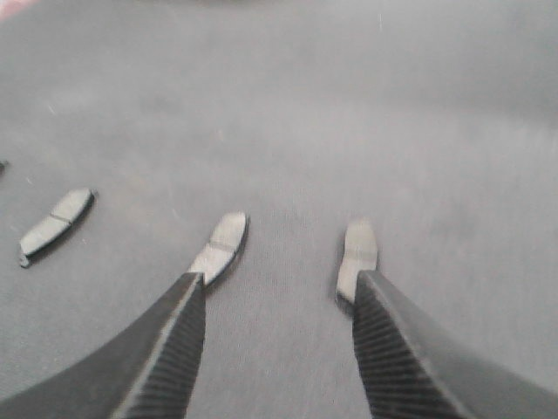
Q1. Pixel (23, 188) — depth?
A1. around 54.3 cm

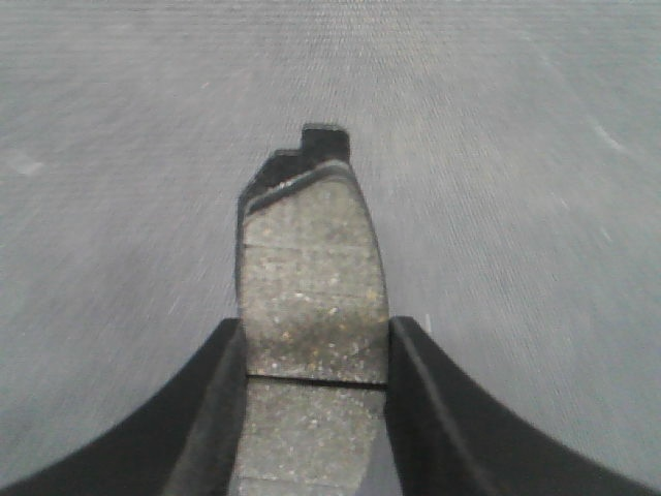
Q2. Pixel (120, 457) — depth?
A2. around 6.9 cm

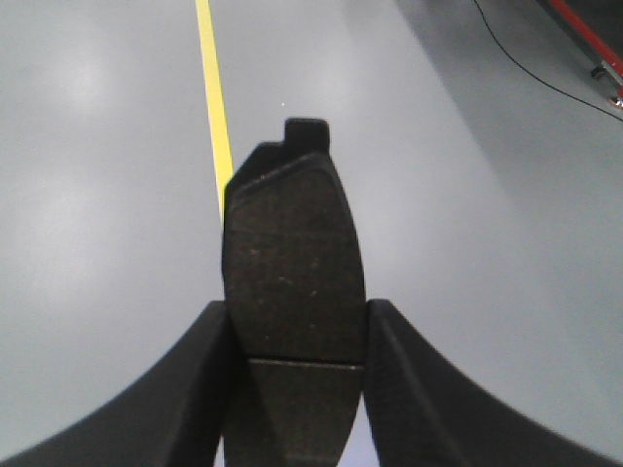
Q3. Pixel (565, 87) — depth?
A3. around 231.7 cm

